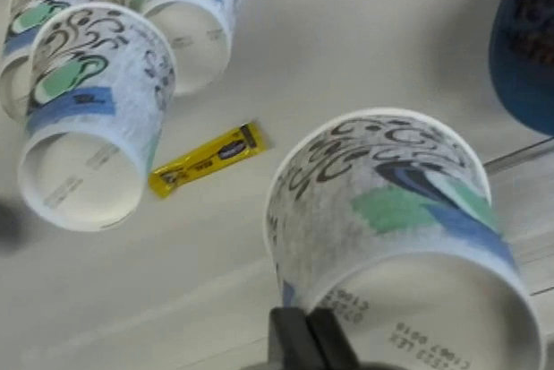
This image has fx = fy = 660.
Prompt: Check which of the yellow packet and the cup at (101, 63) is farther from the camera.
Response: yellow packet

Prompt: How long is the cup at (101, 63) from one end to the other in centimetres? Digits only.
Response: 13

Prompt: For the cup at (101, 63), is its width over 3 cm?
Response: Yep

